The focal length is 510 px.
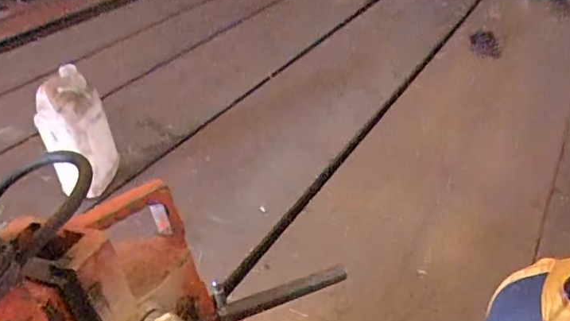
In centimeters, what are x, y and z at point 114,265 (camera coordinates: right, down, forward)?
(-14.6, 9.0, 43.3)

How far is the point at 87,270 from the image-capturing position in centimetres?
40.7

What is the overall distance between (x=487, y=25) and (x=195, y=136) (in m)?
1.512

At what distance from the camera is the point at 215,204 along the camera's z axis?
5.813ft

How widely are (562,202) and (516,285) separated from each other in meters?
0.927

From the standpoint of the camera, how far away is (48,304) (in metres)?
0.408

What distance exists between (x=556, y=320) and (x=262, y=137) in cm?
131.9

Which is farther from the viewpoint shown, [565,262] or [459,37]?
[459,37]

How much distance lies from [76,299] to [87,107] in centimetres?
86.3

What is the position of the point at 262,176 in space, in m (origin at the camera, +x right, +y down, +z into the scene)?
(-0.077, 0.057, 1.760)

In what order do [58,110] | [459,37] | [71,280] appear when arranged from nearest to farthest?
[71,280]
[58,110]
[459,37]

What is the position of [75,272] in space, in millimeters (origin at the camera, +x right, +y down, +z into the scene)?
(-166, 89, 402)

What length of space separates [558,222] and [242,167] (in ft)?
3.122

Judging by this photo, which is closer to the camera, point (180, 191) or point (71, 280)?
point (71, 280)

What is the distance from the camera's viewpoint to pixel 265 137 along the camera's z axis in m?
1.596

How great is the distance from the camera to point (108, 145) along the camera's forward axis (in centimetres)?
131.4

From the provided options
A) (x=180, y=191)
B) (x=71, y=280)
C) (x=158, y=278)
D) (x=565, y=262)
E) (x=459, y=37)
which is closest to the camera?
(x=565, y=262)

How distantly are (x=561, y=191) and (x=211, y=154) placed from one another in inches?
38.29

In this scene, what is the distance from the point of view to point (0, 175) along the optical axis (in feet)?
4.214

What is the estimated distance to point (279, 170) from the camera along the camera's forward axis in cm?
174.7

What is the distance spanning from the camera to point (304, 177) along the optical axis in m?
1.779

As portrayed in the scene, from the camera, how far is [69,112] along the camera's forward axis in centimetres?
115.3

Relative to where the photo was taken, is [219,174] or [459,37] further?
[459,37]
